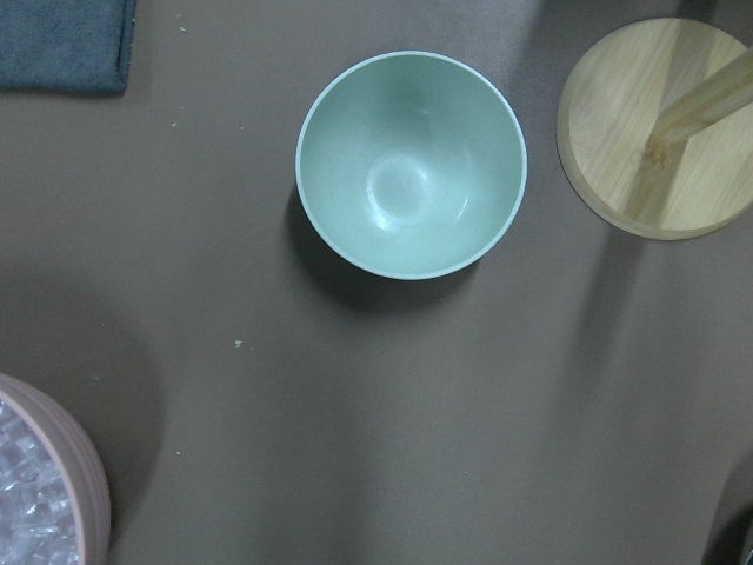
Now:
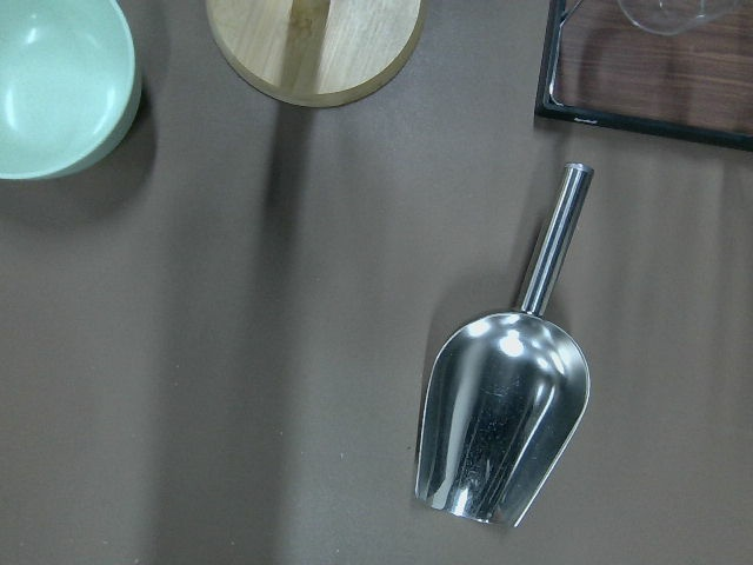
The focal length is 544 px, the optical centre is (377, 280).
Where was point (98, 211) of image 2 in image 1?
[415, 301]
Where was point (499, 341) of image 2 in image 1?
out of view
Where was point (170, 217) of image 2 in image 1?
[484, 320]
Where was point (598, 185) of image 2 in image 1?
out of view
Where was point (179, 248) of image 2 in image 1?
[488, 353]
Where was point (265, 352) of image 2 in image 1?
[555, 475]
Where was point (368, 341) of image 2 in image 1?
[661, 485]
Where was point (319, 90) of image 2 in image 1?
[663, 224]
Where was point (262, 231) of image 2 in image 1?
[574, 352]
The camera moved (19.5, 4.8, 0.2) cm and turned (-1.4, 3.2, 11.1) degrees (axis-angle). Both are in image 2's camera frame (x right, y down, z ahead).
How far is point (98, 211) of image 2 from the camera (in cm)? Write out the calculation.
Same point in image 1: (415, 301)
Lens distortion: small
With the camera's turn undone = (415, 301) rotated by (1.4, -3.2, -11.1) degrees = (387, 283)
Parallax in x = 387 - 98 = 289 px
Pixels from centre = 387 - 377 = 10 px
Depth = (focal length * move right - pixels from centre * move ahead) / parallax = (544 * 19.5 - 10 * 0.2) / 289 = (10608 - 2) / 289 = 10606 / 289 = 36.7 cm
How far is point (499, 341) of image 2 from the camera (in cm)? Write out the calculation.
Same point in image 1: out of view, so can't triangulate
Depth ≈ 33.4 cm
